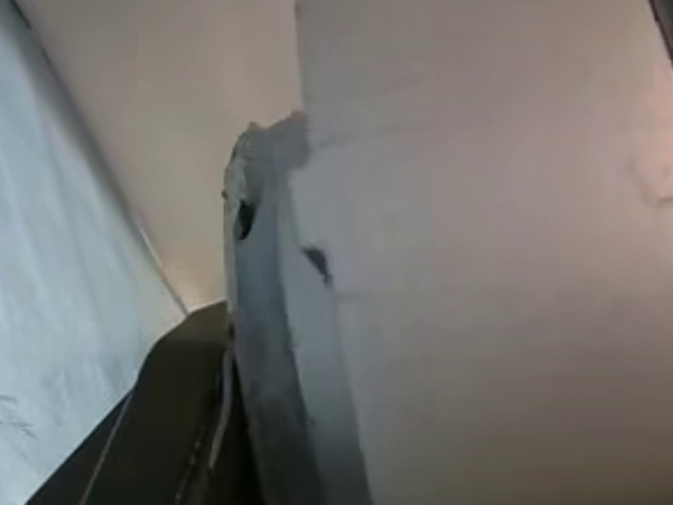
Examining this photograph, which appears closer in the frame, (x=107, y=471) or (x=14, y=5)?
(x=107, y=471)

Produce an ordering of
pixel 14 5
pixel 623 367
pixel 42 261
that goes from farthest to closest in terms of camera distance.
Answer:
pixel 14 5 → pixel 42 261 → pixel 623 367

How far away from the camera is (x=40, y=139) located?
1.937 feet

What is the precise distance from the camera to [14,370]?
1.159 feet

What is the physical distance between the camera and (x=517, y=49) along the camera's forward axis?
76mm

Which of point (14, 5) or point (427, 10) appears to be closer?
point (427, 10)

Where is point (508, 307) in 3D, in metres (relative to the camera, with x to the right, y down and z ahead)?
(0.013, 0.004, 0.068)

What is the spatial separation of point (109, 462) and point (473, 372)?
0.029 metres

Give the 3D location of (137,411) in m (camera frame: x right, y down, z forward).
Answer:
(-0.016, 0.013, 0.076)

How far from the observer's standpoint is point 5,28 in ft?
2.091

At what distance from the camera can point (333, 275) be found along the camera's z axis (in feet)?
0.231

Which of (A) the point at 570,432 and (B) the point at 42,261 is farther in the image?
(B) the point at 42,261

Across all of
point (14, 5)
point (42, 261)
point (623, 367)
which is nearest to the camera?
point (623, 367)

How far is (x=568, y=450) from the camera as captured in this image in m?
0.067

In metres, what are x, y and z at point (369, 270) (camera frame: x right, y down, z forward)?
(0.003, 0.001, 0.070)

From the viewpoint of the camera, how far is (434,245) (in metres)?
0.070

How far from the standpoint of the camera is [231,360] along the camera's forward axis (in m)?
0.081

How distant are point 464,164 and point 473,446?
2.2 centimetres

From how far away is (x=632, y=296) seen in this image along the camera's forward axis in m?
0.068

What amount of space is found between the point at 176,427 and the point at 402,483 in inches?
0.73

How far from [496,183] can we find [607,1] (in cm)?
2.1

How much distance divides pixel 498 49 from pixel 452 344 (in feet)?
0.086
